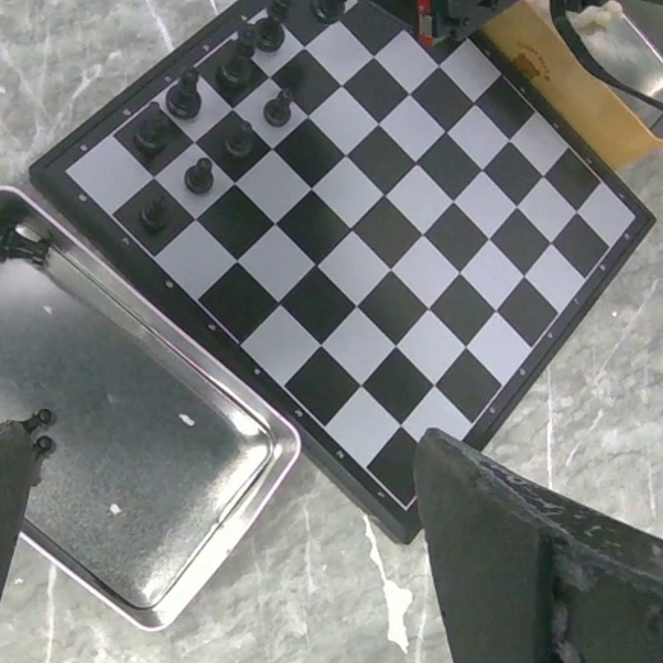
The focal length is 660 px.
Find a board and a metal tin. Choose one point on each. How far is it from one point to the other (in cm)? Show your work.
Board: at (385, 265), depth: about 37.9 cm
Metal tin: at (161, 473), depth: about 34.4 cm
Offset across the image: about 16.9 cm
Depth offset = 37.9 - 34.4 = 3.5 cm
Total distance = sqrt(offset across the image^2 + depth offset^2) = sqrt(16.9^2 + 3.5^2) = 17.3 cm
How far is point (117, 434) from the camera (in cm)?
34.2
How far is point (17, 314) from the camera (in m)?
0.339
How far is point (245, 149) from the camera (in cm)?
36.4
